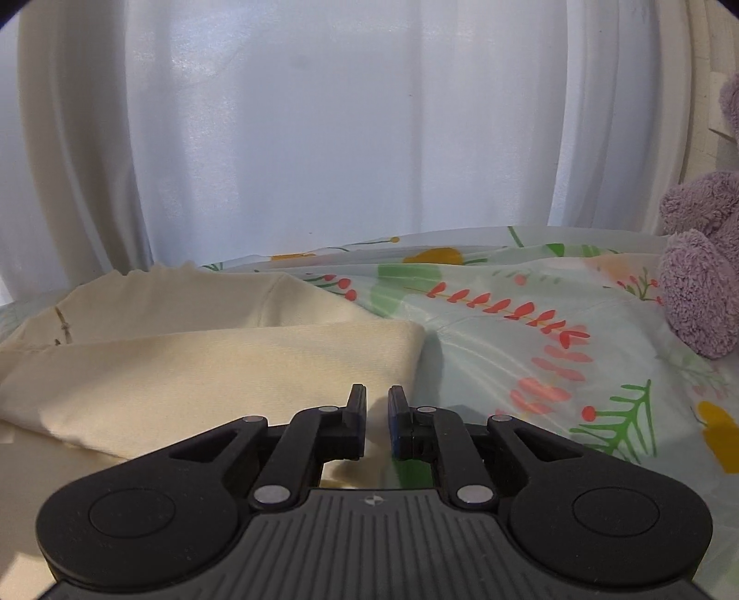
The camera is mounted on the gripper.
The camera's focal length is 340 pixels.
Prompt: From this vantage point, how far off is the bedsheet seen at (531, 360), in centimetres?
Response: 20.0 cm

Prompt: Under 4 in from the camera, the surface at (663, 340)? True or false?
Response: false

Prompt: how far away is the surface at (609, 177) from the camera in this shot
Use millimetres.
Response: 372 mm

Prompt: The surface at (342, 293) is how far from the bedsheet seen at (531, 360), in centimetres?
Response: 15.6 cm

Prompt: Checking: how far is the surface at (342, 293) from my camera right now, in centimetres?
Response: 28.1 cm

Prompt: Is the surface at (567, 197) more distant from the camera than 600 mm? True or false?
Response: false

